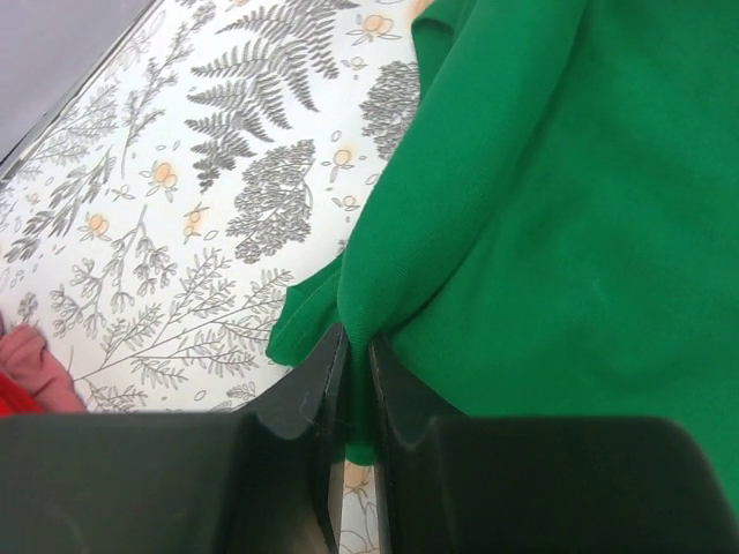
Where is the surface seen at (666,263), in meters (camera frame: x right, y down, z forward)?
(0.110, -0.006, 0.161)

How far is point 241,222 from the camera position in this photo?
0.255 m

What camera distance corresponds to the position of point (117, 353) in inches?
10.48

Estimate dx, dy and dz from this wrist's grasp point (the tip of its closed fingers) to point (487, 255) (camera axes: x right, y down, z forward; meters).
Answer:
(0.051, -0.028, 0.026)

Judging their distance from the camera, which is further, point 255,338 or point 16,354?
point 16,354

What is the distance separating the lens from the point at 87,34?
1.098 ft

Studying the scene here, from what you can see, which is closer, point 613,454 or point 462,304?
point 613,454

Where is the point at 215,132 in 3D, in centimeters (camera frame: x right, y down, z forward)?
(-8.8, -9.1, 27.4)

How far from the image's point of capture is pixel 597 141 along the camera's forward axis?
17.7 cm

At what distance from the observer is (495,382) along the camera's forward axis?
16.7cm

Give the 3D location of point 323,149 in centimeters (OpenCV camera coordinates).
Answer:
(-2.0, -7.2, 24.6)

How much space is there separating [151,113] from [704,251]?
310 mm

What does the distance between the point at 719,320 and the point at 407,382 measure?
127mm

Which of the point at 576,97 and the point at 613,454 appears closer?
the point at 613,454

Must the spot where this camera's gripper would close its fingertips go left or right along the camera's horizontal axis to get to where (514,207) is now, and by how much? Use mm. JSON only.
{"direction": "right", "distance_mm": 61}

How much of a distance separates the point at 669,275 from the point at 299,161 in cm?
18.1

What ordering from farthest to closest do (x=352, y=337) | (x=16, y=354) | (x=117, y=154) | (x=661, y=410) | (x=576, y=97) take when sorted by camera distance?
(x=117, y=154) > (x=16, y=354) > (x=576, y=97) > (x=661, y=410) > (x=352, y=337)

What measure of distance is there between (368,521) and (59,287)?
24.4 centimetres

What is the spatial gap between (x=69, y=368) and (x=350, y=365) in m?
0.233

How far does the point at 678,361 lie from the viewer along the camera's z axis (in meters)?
0.155

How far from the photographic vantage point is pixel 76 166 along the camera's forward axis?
0.310 m

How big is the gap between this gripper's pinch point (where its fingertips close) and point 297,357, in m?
0.051

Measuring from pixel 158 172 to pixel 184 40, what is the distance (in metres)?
0.094

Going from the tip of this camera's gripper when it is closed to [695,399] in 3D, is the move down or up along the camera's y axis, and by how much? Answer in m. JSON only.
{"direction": "down", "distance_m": 0.022}

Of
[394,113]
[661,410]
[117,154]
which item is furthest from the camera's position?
[117,154]

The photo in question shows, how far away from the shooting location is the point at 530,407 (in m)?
0.168

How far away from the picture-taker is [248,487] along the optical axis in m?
0.044
